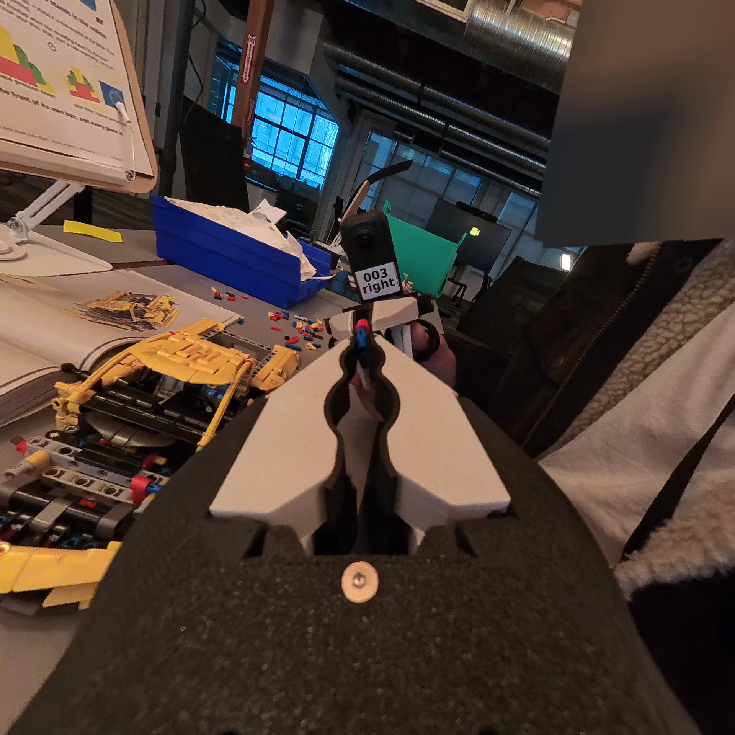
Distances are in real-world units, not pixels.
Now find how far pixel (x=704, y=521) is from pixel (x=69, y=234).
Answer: It's about 32.1 inches.
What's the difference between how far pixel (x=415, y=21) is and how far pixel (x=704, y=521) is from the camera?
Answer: Looks like 102.6 inches.
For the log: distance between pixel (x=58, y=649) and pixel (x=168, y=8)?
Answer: roughly 236.4 inches
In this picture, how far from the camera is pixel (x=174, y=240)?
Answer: It's 22.0 inches away.
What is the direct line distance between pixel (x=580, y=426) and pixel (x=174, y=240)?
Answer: Approximately 26.5 inches.
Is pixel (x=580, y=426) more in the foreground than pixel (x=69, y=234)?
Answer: yes
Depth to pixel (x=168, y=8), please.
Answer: 143.1 inches, roughly.
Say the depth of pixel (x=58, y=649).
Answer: It's roughly 5.1 inches from the lens.
